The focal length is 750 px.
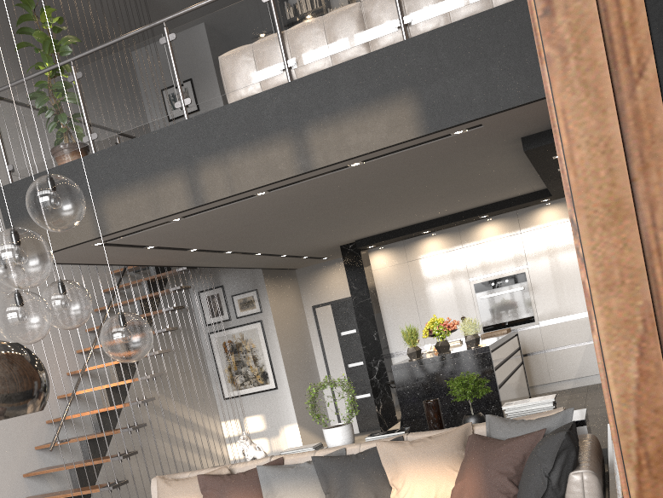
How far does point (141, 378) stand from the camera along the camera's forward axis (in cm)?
737

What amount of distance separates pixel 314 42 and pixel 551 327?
5307 mm

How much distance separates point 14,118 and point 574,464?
501 cm

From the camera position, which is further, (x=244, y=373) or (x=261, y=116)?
(x=244, y=373)

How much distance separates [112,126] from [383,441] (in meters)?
3.20

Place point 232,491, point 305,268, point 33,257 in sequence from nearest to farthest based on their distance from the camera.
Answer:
1. point 33,257
2. point 232,491
3. point 305,268

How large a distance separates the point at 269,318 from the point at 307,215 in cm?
367

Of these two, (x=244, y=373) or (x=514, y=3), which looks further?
(x=244, y=373)

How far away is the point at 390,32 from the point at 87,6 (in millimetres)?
5696

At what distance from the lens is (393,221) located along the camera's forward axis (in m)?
8.70

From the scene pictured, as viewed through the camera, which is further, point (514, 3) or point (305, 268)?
point (305, 268)

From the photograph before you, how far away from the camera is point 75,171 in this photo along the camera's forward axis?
593 centimetres

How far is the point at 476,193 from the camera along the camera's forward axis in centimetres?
807

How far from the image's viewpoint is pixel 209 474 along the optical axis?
4814mm

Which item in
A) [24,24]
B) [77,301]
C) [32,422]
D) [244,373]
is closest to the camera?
[77,301]

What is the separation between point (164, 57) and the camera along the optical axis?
5.78m

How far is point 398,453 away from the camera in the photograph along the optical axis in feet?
14.0

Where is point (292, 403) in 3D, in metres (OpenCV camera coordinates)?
(-0.55, 2.13, 10.23)

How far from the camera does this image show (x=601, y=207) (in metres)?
0.59

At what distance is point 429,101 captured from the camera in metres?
5.02

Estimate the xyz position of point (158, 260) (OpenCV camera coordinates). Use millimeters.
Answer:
(-1729, 125, 7650)

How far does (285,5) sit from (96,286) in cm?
470

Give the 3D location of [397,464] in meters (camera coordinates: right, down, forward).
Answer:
(0.39, 1.25, 4.25)
